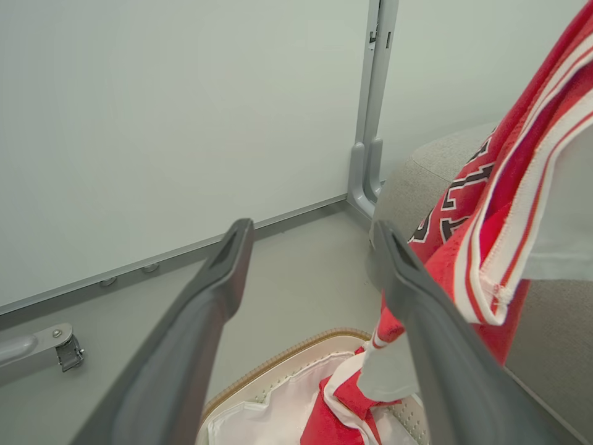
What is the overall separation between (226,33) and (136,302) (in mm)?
599

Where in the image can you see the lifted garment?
(514, 203)

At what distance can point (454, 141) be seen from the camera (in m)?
0.561

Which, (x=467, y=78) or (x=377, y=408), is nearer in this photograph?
(x=377, y=408)

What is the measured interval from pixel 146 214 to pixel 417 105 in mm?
764

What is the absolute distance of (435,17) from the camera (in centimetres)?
72.1

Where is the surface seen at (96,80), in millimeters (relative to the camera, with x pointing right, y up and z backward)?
(-320, 228, -481)

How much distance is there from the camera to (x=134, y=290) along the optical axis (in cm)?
72.3

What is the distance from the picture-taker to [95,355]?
23.24 inches

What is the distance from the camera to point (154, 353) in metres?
0.061

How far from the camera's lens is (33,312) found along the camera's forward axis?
0.668 metres

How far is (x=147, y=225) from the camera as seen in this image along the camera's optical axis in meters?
0.647

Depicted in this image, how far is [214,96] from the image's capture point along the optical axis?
58.2cm

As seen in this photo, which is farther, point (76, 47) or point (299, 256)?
point (299, 256)

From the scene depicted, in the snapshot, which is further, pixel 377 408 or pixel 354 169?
pixel 354 169

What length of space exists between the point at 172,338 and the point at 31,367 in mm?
746

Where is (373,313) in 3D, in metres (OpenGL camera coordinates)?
(0.175, -0.204, -0.659)

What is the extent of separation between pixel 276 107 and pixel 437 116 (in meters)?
0.550
